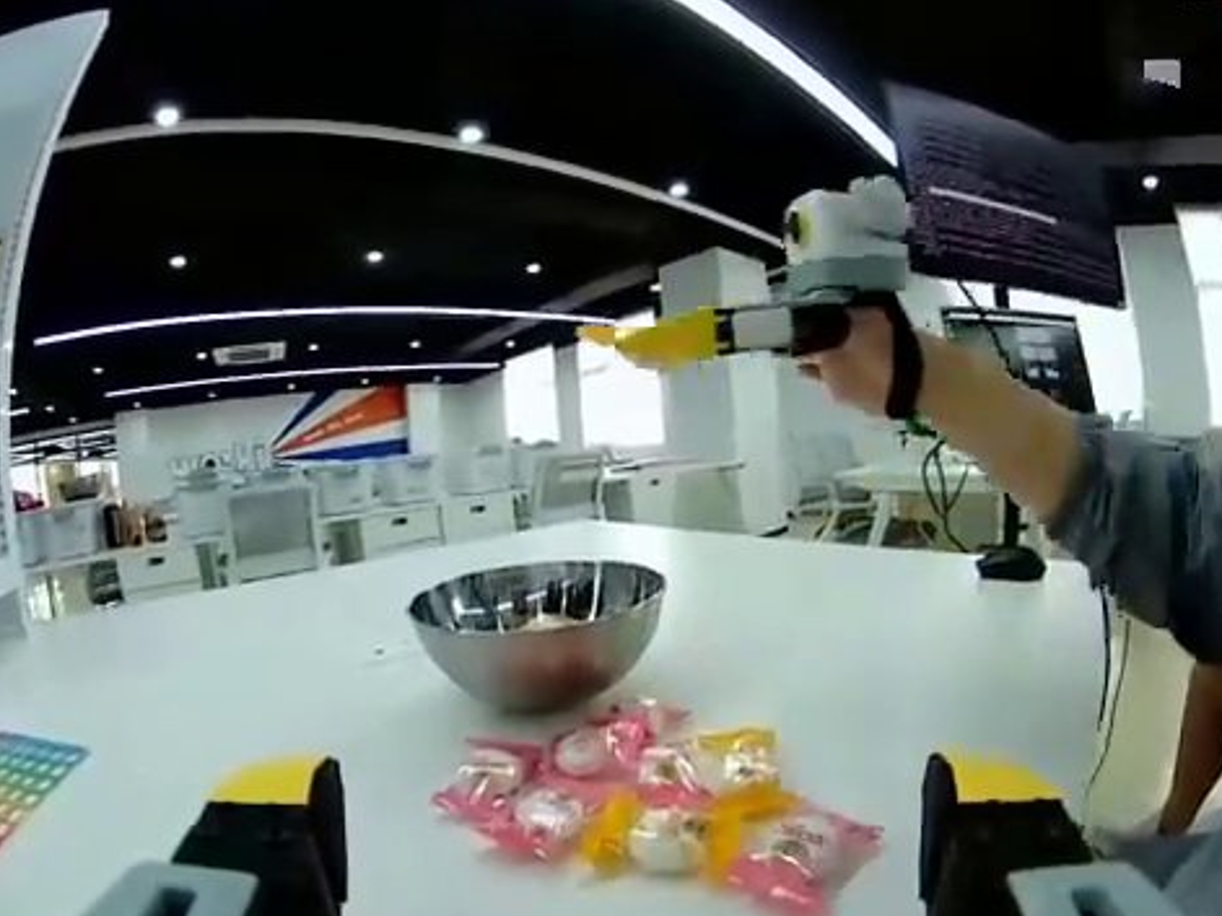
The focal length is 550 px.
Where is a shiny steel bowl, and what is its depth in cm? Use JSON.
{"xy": [530, 637], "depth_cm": 32.2}
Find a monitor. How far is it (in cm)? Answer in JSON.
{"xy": [1010, 208], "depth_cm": 69.9}
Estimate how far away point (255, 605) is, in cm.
71.9
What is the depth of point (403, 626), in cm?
61.4
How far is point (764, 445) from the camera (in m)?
4.550
